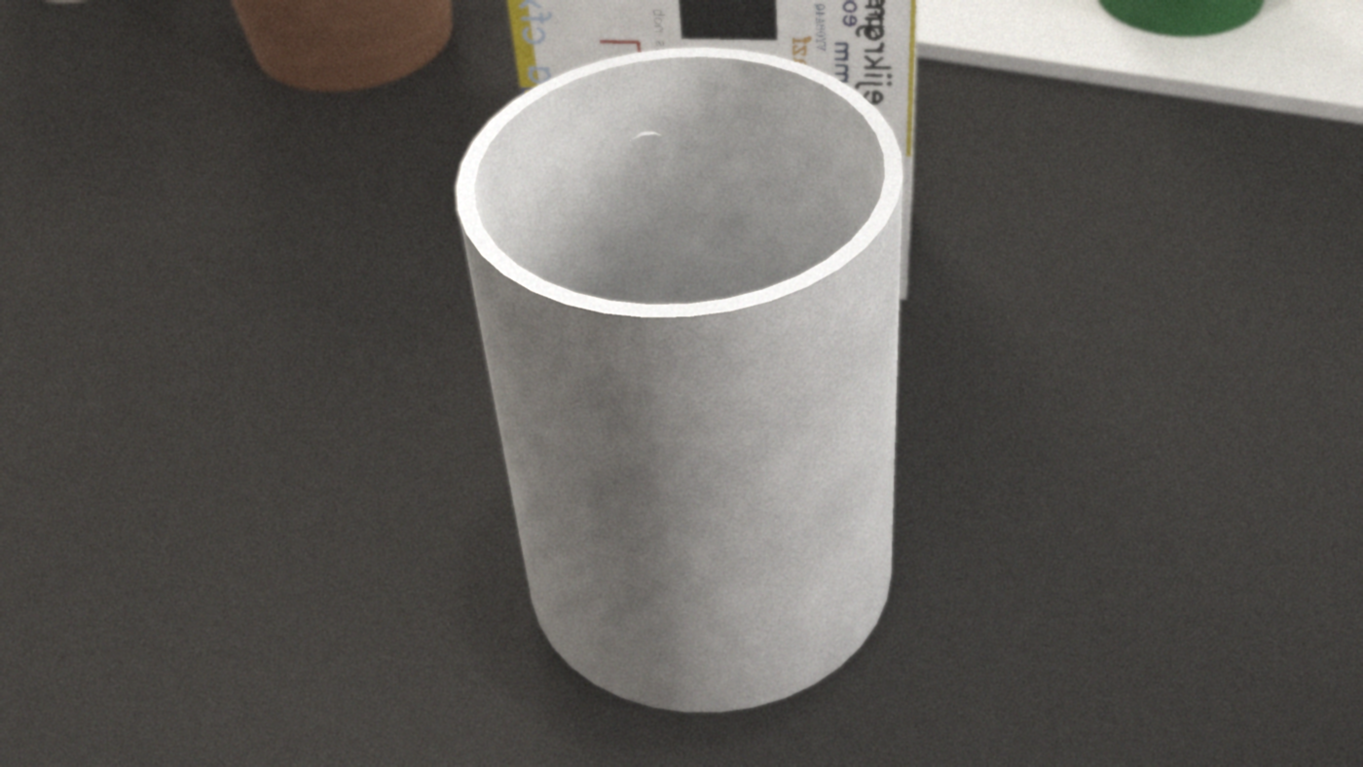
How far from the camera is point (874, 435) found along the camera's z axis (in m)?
0.325

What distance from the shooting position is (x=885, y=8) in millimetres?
382

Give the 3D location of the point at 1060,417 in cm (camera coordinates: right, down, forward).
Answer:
(8.8, 0.8, 40.6)

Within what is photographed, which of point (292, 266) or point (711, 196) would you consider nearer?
point (711, 196)

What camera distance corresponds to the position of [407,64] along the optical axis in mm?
526

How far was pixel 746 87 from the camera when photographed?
33.6 cm

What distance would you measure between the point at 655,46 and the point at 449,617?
0.443ft

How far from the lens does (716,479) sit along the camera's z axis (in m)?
0.306

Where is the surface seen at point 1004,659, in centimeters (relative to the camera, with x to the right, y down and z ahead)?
(6.6, 5.6, 35.7)

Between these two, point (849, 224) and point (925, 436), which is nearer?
point (849, 224)

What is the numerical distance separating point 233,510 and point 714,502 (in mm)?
141

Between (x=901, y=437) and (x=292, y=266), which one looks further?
(x=292, y=266)

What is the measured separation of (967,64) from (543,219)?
0.211 m

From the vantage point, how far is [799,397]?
11.77 inches

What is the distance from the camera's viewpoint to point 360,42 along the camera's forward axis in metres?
0.511

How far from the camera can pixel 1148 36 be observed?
50.9 cm

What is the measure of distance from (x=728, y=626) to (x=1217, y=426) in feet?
0.448

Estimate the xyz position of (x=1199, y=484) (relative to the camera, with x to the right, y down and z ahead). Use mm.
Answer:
(115, 22, 388)

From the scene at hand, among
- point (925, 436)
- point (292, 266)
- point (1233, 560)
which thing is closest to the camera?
point (1233, 560)

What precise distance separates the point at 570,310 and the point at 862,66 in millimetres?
137

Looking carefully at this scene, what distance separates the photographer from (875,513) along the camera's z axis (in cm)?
34.1

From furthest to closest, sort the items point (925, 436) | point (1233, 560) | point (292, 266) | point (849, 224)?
point (292, 266)
point (925, 436)
point (1233, 560)
point (849, 224)

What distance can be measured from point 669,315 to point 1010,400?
0.154 m
